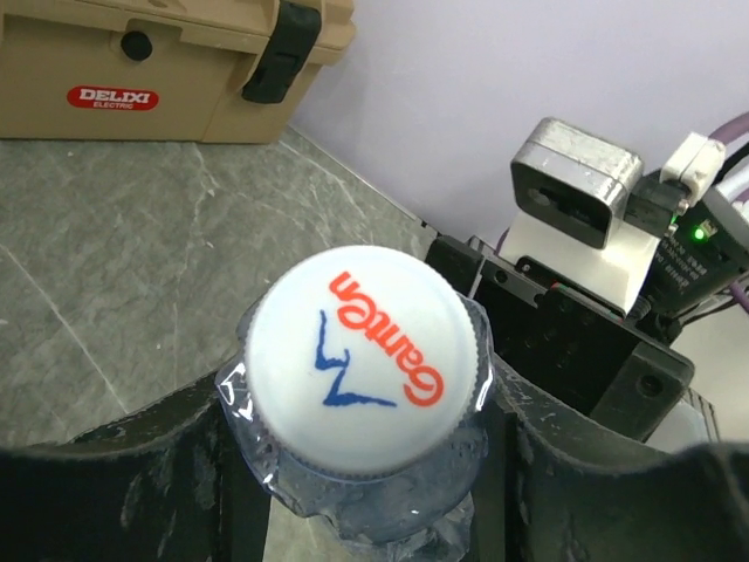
which way should the tan toolbox at (29, 69) move sideways to be horizontally centered in the image? one word please. right
Assess: does a 600 millimetres forward motion of the gripper leave the fingertips short of the tan toolbox at (29, 69)? Answer yes or no. no
How should the tan toolbox at (29, 69) be displaced, using the camera's left/right, up/down and forward/back directions, so that it sits where the red label at (88, 96) is? No need to be exact. right by 14 millimetres, down by 2 millimetres and forward by 52 millimetres
